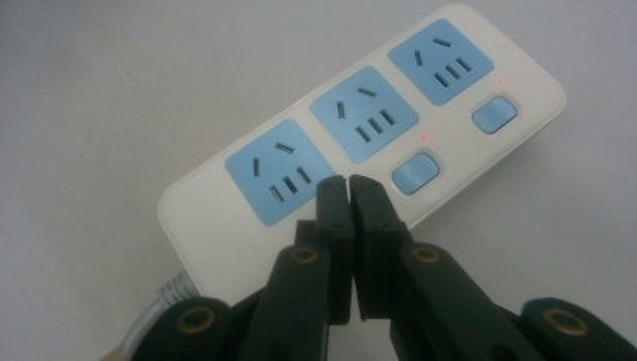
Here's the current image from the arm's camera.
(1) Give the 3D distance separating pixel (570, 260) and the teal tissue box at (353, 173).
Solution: I can't see the teal tissue box here.
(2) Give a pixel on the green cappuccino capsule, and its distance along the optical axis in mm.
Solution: I can't find the green cappuccino capsule in this picture.
(3) What's the camera depth reading for pixel (329, 140)?
Solution: 131 mm
